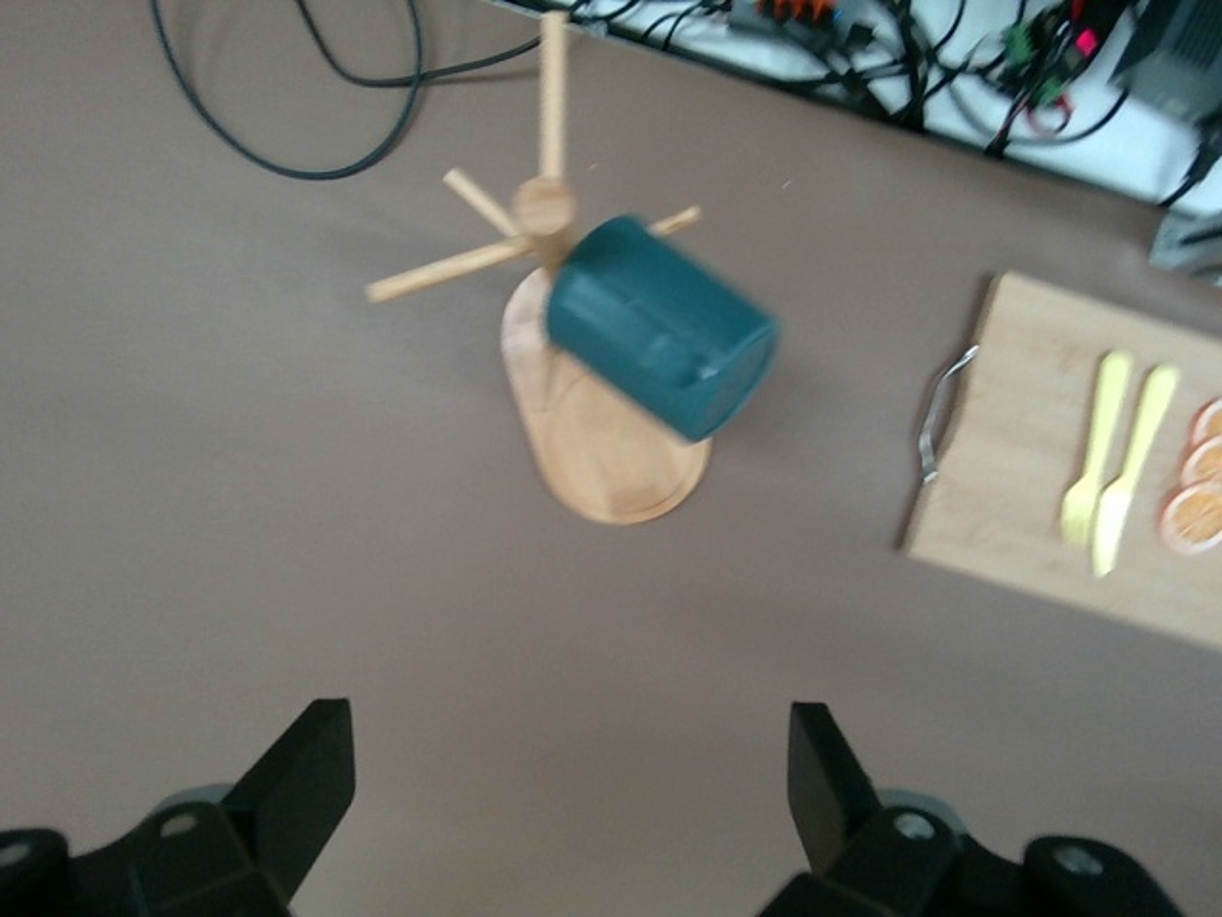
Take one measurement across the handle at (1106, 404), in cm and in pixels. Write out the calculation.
Actual size ≈ 10.4 cm
Endpoints: (1091, 476), (1119, 349)
Size in pixels = √((1119 − 1091)² + (476 − 349)²) = 130 px
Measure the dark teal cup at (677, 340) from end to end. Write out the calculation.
Actual size ≈ 11.3 cm
Endpoints: (567, 262), (752, 394)
Size in pixels = √((752 − 567)² + (394 − 262)²) = 227 px
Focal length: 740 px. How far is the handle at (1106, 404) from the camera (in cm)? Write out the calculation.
Depth = focal length × actual size ÷ size in pixels = 740 × 10.4 ÷ 130 = 59.2 cm
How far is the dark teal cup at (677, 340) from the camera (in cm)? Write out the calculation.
Depth = focal length × actual size ÷ size in pixels = 740 × 11.3 ÷ 227 = 36.8 cm
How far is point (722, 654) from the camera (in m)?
0.621
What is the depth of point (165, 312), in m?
0.583
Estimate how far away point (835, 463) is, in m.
0.611
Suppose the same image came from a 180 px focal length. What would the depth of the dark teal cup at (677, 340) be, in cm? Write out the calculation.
Depth = focal length × actual size ÷ size in pixels = 180 × 11.3 ÷ 227 = 9.0 cm
